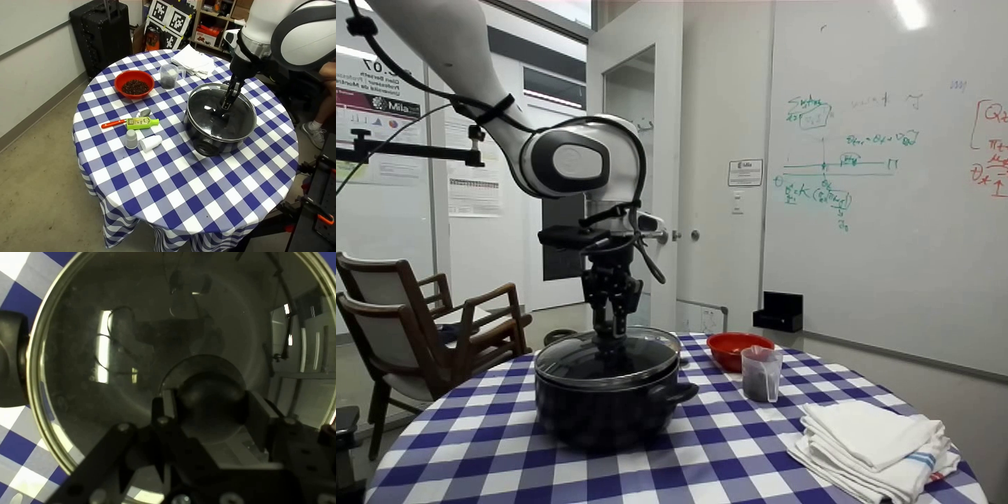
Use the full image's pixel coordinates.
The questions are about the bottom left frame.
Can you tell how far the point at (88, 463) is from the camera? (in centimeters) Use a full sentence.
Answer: The range from the camera to the point at (88, 463) is 9.6 centimeters.
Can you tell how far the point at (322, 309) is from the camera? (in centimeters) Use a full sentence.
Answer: The range from the camera to the point at (322, 309) is 19.4 centimeters.
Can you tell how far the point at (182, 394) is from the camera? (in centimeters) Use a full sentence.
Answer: The range from the camera to the point at (182, 394) is 15.3 centimeters.
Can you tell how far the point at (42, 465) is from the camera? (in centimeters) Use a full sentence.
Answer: The range from the camera to the point at (42, 465) is 35.8 centimeters.
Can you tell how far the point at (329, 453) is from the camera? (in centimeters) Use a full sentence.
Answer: The range from the camera to the point at (329, 453) is 11.7 centimeters.
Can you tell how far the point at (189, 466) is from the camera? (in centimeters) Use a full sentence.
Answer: The range from the camera to the point at (189, 466) is 9.0 centimeters.
